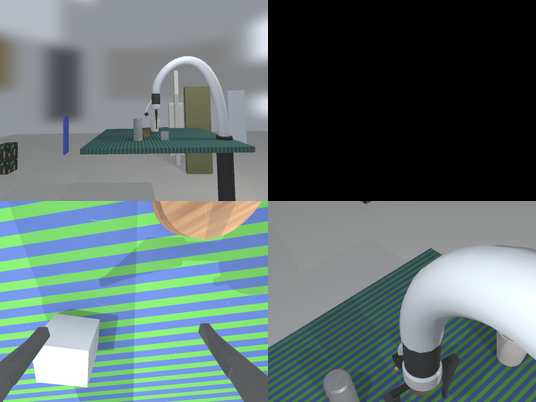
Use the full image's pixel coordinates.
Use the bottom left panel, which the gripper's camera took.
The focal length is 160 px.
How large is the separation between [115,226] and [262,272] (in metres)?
0.142

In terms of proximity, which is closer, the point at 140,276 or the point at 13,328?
the point at 140,276

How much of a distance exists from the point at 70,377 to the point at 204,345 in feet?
0.493

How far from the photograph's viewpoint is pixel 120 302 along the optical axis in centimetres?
16.0

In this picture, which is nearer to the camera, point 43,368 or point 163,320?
point 43,368

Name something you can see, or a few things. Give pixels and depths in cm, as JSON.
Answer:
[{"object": "cube", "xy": [68, 351], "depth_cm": 12.8}]

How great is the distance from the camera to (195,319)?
0.169 meters

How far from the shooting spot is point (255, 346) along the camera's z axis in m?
0.186

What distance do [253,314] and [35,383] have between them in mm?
288

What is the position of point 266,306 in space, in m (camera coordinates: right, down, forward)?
(0.138, 0.005, 0.162)

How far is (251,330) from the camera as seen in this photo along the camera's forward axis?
17.6 centimetres

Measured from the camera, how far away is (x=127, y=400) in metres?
0.234

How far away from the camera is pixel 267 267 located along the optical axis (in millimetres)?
144

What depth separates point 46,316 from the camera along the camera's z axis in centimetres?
16.7

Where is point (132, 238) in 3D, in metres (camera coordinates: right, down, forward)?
(-0.001, -0.053, 0.133)

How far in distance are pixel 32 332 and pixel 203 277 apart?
0.192 m

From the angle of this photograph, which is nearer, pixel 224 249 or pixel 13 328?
pixel 224 249

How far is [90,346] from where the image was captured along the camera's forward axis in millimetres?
131
